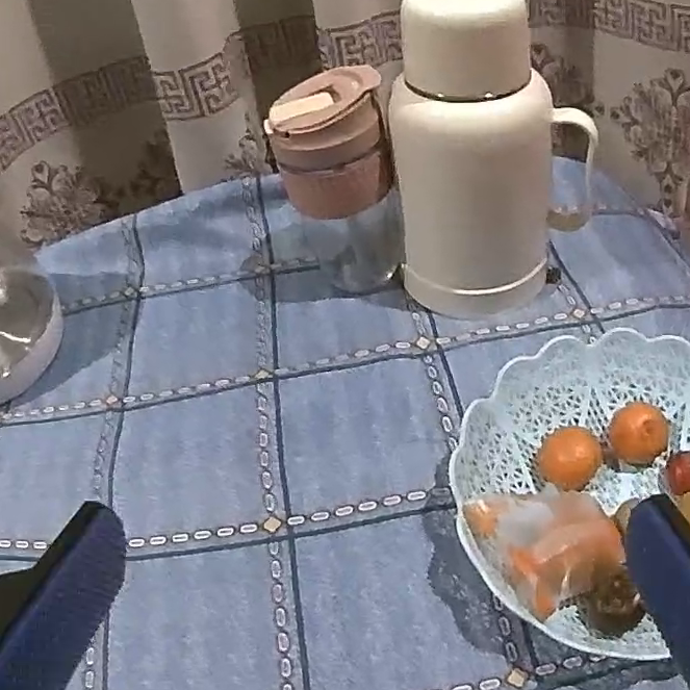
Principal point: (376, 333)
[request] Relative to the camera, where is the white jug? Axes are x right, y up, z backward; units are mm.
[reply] (62, 135, -398)
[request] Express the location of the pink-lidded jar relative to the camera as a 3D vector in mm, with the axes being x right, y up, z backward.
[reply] (-34, 132, -422)
